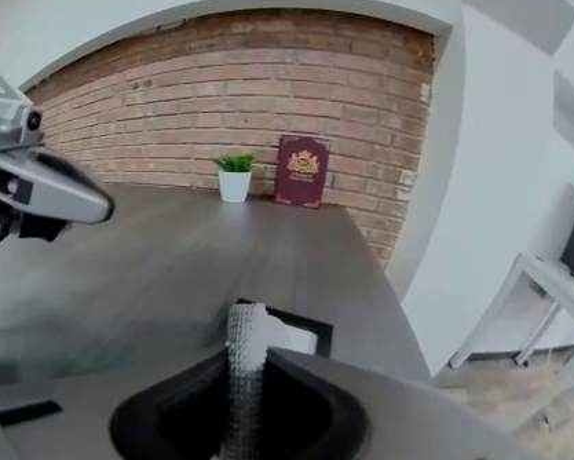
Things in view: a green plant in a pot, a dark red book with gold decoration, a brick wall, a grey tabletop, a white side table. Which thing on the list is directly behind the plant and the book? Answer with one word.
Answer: Wall
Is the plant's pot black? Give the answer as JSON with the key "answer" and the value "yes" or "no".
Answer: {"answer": "no"}
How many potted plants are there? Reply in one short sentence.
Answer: There is one potted plant.
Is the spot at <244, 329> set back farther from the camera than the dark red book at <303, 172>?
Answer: no
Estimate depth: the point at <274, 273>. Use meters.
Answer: 0.317
